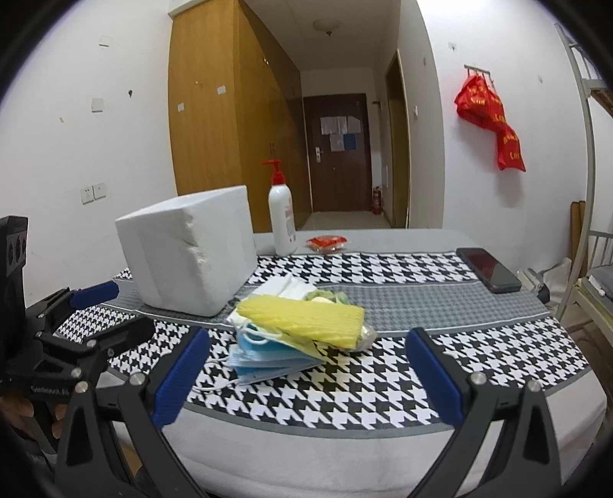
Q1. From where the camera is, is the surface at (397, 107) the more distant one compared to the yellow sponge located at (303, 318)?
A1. Yes.

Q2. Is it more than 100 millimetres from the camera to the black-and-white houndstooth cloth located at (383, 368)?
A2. Yes.

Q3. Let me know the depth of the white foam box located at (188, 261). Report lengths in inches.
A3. 10.8 inches.

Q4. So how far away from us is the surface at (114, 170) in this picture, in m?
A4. 0.944 metres.

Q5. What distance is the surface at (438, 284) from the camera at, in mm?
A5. 332 millimetres.

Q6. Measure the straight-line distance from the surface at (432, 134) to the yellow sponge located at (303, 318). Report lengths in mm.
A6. 1540 millimetres.

